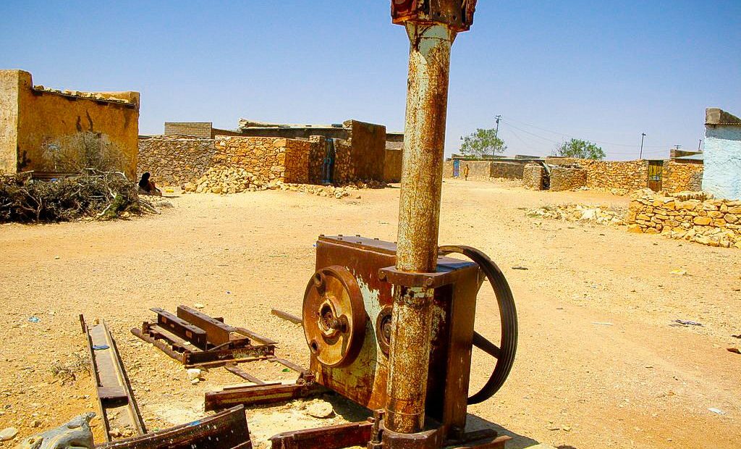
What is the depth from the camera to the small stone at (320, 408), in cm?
393.2
